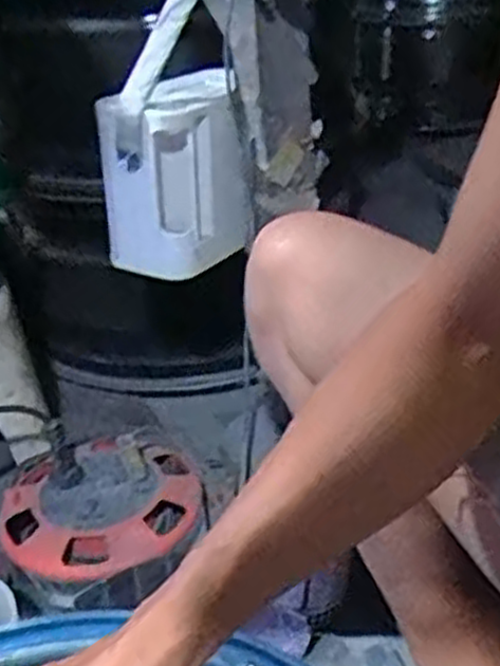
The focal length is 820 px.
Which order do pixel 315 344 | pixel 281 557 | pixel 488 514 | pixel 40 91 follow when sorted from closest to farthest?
1. pixel 281 557
2. pixel 488 514
3. pixel 315 344
4. pixel 40 91

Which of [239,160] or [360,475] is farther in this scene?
[239,160]

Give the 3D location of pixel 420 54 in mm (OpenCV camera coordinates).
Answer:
(351, -573, 1705)

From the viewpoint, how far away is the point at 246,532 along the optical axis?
39.9cm

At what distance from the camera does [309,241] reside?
569 millimetres

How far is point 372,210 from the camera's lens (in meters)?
1.55

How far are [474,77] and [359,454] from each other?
1.52 m

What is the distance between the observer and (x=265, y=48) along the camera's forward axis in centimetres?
70.1

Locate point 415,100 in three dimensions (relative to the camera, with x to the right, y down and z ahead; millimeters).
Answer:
(340, -475, 1694)

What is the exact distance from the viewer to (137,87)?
2.266 feet

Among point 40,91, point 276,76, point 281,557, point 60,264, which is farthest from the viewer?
point 60,264

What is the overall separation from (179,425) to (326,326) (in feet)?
1.82

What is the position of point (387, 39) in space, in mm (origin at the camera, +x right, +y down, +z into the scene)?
(283, -602, 1703)

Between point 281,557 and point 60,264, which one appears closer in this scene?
point 281,557

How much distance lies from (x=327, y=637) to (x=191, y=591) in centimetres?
41.4

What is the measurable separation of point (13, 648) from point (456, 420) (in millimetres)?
332

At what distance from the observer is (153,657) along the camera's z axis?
1.260 feet

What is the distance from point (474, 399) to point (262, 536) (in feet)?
0.42

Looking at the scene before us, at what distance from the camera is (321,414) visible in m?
0.42

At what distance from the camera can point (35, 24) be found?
0.89 meters

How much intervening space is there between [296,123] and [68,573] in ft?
1.51

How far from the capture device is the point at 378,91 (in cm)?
170.8

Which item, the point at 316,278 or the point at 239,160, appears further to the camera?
the point at 239,160
